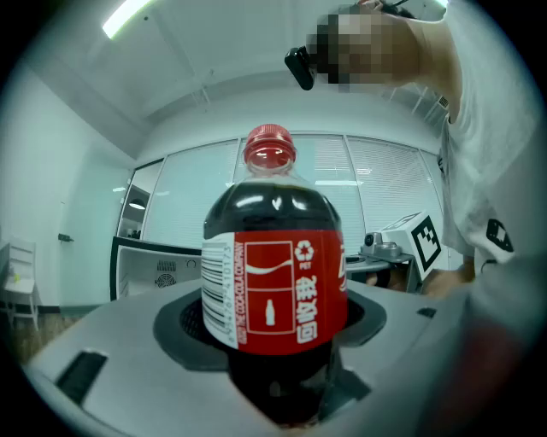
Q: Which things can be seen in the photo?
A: A bottle of dark soda, a person, a white chair, a door, windows with blinds, and a black-and-white marker.
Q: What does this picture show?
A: A fisheye view of a dark cola bottle with a red cap and red label, with a person in a white shirt and an office-like room behind it.
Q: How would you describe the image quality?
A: Strong fisheye distortion with dark corners and a greenish tint
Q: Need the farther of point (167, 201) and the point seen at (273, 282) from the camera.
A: point (167, 201)
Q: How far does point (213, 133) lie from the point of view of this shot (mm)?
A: 1266 millimeters
